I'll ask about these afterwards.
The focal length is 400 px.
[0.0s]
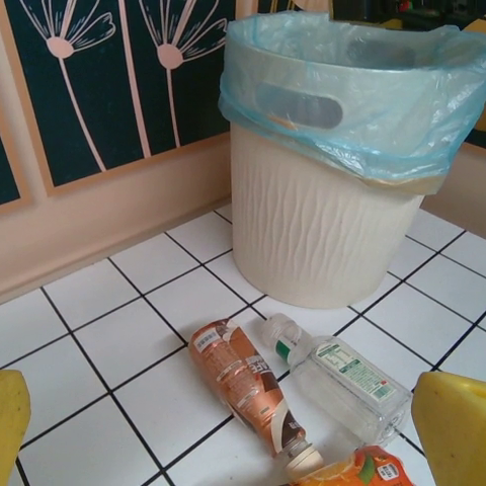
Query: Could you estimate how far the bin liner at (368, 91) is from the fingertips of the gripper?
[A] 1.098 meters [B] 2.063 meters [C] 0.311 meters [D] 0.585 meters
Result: C
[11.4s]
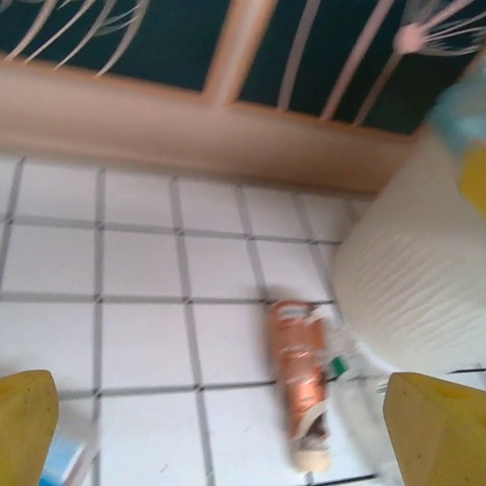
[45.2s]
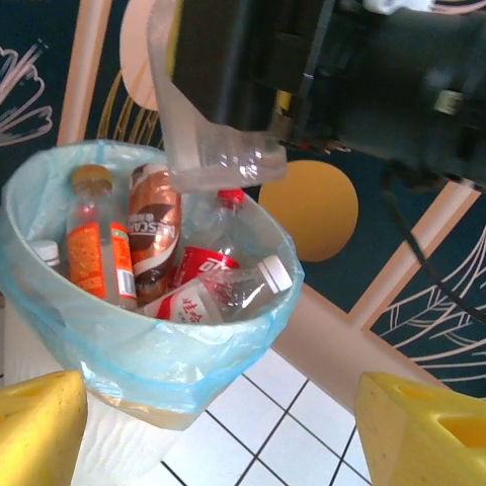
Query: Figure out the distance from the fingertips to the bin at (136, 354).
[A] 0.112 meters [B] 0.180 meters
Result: B
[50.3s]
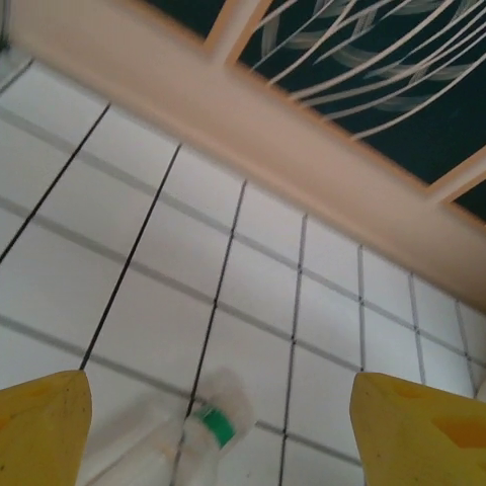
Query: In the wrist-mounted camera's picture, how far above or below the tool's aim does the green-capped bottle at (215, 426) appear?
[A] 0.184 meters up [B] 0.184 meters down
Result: B
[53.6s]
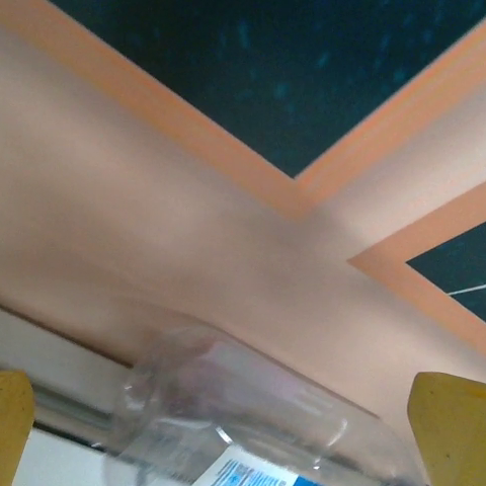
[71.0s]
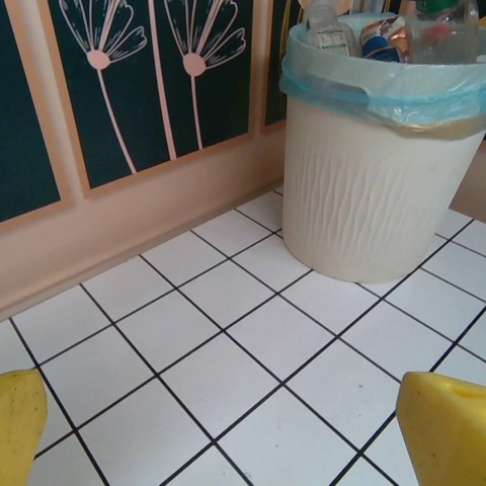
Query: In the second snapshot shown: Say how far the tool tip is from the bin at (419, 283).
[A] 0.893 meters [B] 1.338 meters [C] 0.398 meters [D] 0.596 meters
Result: C
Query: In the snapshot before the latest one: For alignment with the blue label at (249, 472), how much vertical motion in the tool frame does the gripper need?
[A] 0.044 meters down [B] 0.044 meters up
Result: A
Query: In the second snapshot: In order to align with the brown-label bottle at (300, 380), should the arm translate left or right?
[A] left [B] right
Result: B
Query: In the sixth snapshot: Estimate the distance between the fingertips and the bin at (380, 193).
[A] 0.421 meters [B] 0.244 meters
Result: A
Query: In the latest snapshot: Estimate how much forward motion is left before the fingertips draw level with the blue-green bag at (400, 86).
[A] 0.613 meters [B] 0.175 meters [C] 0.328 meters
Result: C
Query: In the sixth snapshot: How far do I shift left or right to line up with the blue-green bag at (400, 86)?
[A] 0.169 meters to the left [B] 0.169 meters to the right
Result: B
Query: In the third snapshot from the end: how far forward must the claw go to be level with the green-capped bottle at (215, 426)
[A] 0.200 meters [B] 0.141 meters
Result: B
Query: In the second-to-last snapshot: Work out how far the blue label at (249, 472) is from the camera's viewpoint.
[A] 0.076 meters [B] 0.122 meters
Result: B
